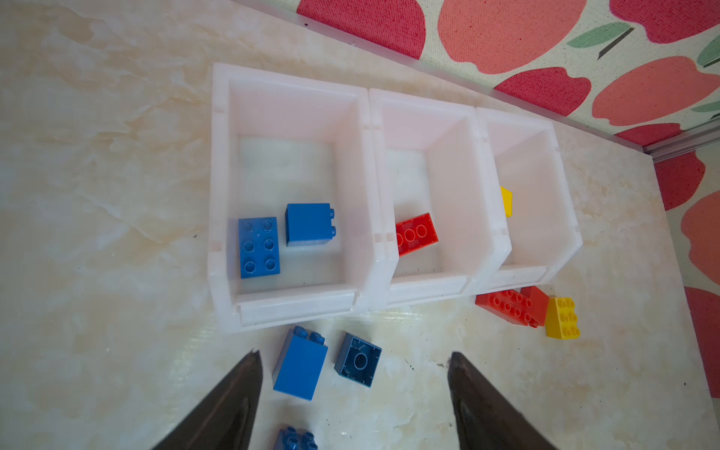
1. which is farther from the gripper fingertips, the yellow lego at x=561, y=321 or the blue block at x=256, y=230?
the yellow lego
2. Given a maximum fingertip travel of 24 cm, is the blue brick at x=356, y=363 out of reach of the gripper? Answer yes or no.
no
